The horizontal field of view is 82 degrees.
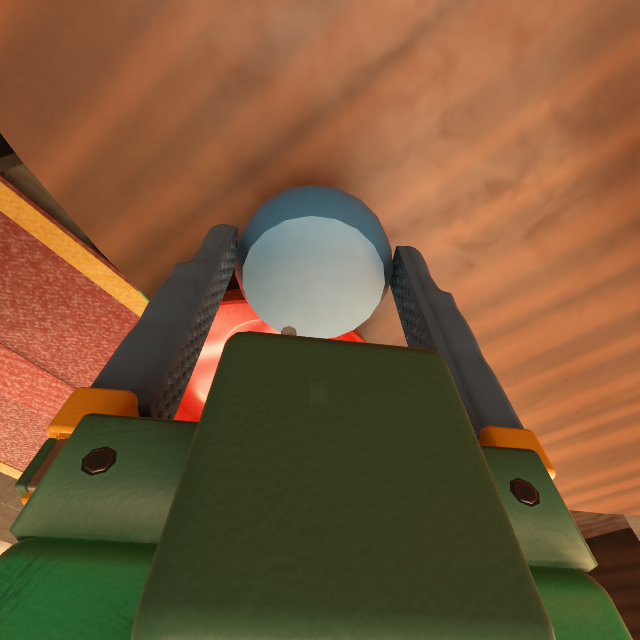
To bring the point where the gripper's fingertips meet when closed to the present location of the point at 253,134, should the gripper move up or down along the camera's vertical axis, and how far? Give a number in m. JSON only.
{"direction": "up", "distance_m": 0.069}

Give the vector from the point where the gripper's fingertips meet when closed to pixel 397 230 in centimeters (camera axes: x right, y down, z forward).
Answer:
(5.0, -2.5, 6.3)

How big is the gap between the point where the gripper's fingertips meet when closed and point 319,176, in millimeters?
68

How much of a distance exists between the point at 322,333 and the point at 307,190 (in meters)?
0.063

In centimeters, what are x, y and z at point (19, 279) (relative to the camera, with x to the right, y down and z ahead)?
(-92.7, -12.5, 113.9)

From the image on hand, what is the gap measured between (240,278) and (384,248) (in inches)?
2.43

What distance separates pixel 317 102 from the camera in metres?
0.189

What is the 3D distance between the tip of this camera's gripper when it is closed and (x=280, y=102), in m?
0.086

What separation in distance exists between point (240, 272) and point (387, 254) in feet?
0.203

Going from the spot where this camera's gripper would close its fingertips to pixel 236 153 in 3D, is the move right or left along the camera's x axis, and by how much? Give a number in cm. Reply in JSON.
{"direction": "left", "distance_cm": 4.4}

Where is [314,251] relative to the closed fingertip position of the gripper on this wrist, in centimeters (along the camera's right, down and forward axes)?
(0.0, 0.3, -1.9)

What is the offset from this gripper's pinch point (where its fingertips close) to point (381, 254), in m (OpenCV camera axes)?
(0.027, 0.004, -0.017)

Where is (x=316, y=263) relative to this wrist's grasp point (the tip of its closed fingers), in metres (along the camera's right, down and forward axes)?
(0.000, 0.007, -0.016)

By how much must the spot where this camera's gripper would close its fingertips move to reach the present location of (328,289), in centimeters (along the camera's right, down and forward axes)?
(0.5, 1.7, -0.9)

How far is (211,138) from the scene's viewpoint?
19.9cm

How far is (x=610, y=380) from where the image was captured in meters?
0.305

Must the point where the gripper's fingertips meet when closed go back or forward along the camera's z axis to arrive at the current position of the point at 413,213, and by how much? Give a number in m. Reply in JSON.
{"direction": "forward", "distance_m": 0.057}

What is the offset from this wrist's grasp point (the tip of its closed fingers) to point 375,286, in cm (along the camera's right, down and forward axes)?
(2.5, 1.6, -1.0)

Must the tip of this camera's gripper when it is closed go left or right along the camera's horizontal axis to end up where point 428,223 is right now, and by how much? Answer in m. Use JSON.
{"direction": "right", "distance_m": 0.068}

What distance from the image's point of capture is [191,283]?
0.116 metres
